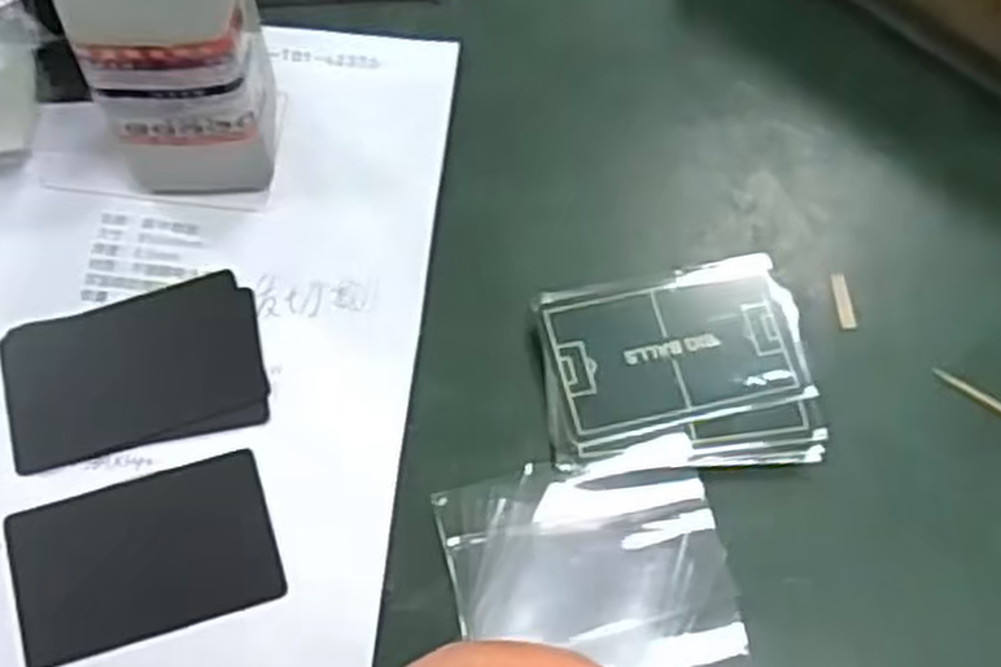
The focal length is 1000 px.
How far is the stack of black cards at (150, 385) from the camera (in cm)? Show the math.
Opposite edges: (4, 400), (261, 343)
True size: about 9.4 cm
Size in the image = sqrt((261 - 4)^2 + (400 - 343)^2) = 263 px
Depth = focal length * true size / size in the image = 1000 * 9.4 / 263 = 35.7 cm
